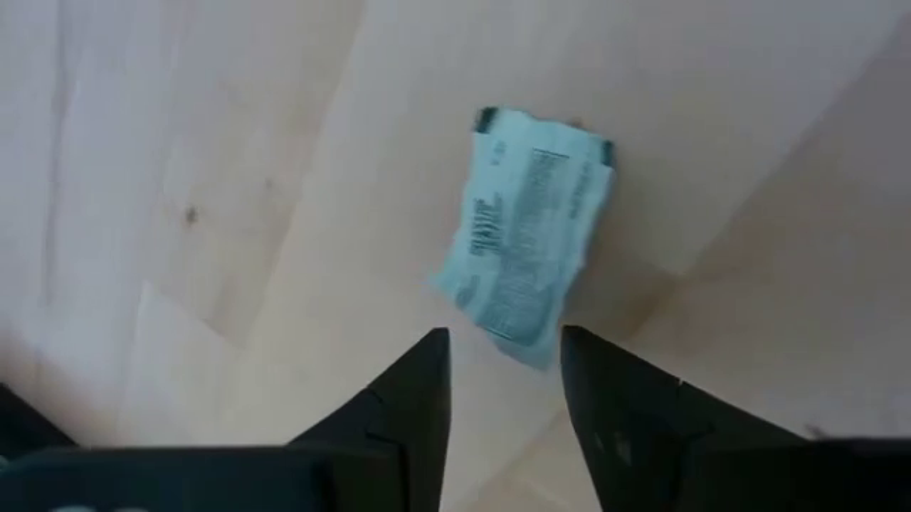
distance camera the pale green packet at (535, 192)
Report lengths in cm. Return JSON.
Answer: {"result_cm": 10.1}
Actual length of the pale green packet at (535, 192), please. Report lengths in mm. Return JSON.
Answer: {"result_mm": 50}
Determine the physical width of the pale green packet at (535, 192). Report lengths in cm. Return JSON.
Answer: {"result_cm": 2.9}
